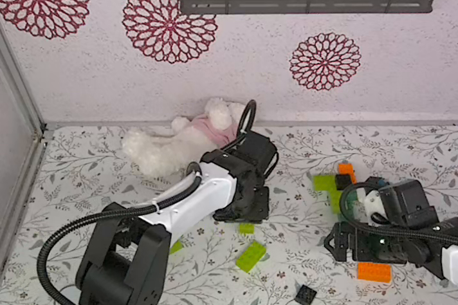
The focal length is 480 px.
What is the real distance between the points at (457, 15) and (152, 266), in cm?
87.9
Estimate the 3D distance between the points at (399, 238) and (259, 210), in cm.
26.8
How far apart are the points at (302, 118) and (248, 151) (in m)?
0.493
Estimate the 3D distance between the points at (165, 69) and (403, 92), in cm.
59.8
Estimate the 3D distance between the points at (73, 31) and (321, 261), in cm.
74.1
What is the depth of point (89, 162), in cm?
115.8
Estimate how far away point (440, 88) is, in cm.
121.0
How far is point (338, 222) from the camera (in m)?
0.811
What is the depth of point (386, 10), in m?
0.905
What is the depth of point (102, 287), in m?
0.575
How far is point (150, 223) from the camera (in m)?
0.577
